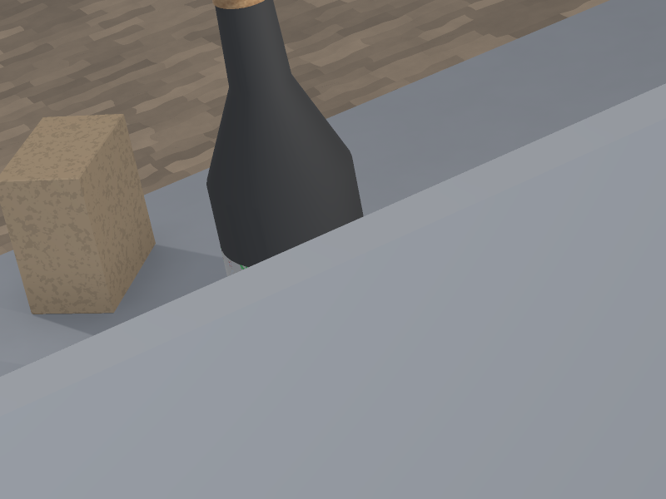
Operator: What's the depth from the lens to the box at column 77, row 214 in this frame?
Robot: 1.36 m
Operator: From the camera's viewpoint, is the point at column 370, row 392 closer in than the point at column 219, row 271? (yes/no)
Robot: Yes
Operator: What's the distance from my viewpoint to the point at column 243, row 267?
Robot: 1.11 m
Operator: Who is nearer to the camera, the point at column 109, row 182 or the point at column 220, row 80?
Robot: The point at column 109, row 182
